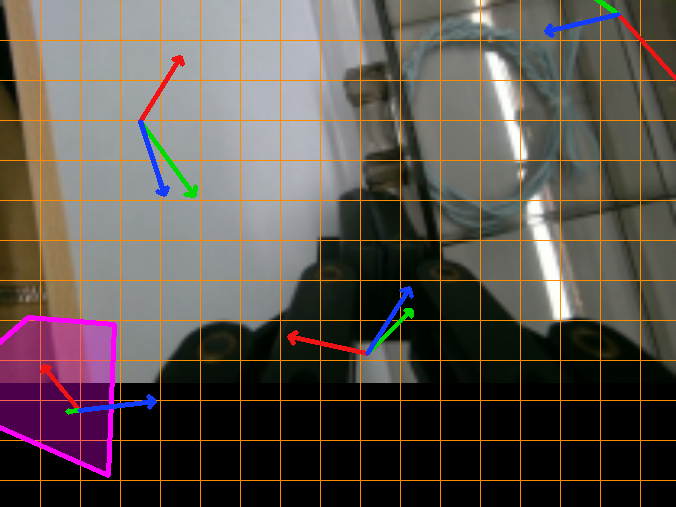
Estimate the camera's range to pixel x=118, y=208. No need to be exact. The range from the camera to pixel x=118, y=208 is 11 centimeters.
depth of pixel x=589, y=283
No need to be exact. The camera is separated from pixel x=589, y=283 by 11 centimeters.
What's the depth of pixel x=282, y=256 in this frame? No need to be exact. The distance between the lens and pixel x=282, y=256 is 11 centimeters.
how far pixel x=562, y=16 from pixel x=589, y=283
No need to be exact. Measured point to point, pixel x=562, y=16 and pixel x=589, y=283 are 9 centimeters apart.
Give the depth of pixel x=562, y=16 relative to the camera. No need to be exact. The distance from the camera to pixel x=562, y=16 is 12 centimeters.
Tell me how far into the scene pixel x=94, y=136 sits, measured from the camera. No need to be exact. Relative to the camera, pixel x=94, y=136 sits at a depth of 11 centimeters.
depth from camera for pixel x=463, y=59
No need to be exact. The camera depth at pixel x=463, y=59 is 12 centimeters.
